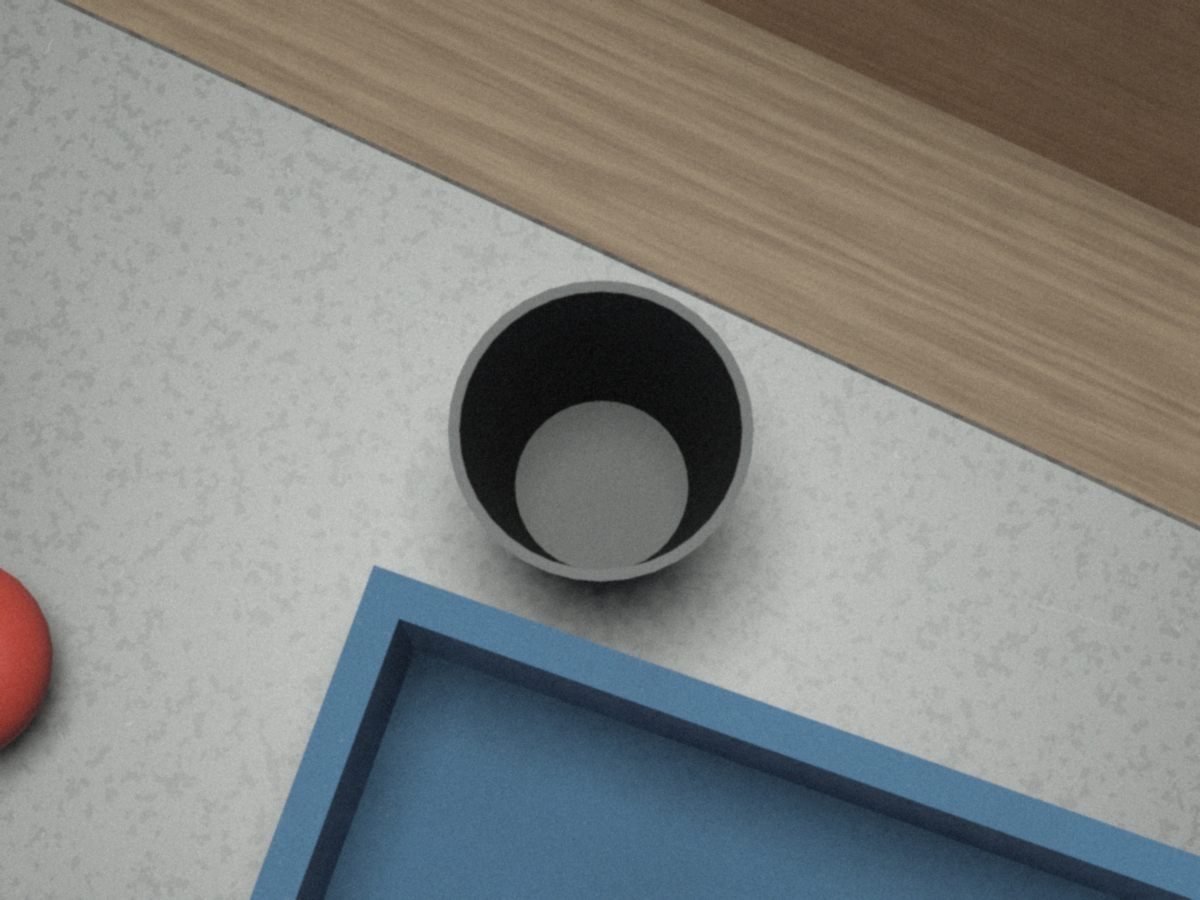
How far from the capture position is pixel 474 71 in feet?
5.77

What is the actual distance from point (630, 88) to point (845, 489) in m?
0.88

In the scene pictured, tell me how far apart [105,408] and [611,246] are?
33.25 inches

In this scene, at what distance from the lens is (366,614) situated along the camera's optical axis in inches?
32.70

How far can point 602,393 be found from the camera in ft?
2.97

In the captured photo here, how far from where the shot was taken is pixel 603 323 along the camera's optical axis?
850mm

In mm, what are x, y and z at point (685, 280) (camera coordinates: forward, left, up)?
(1738, -48, 95)

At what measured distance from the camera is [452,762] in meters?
0.90

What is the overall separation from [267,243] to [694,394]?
0.15 meters

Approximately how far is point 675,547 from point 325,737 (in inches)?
4.16

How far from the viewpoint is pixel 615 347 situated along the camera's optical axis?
0.87m

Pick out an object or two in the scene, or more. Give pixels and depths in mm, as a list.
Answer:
- cup (600, 431): 911 mm

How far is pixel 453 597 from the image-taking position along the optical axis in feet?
2.73

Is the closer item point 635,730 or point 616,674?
point 616,674

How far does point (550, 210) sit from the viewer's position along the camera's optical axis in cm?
174.5

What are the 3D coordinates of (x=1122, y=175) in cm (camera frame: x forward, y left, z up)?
(171.8, -28.9, 15.2)

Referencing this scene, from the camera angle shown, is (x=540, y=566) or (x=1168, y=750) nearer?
(x=540, y=566)

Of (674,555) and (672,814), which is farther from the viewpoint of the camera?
(672,814)
